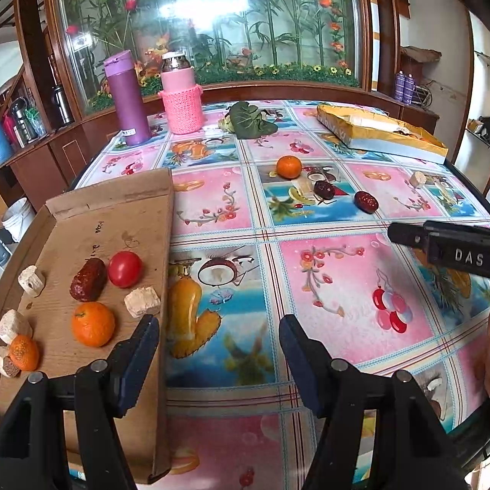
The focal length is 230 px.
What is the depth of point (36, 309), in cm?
18.8
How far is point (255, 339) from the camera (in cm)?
15.9
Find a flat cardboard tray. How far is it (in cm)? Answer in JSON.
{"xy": [129, 213], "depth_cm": 27.1}
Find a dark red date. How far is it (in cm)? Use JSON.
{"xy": [88, 278], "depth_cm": 17.9}
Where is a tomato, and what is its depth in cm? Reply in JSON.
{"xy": [124, 269], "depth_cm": 18.4}
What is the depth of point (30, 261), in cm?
23.0
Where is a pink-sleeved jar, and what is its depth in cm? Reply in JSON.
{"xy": [181, 97], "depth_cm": 38.1}
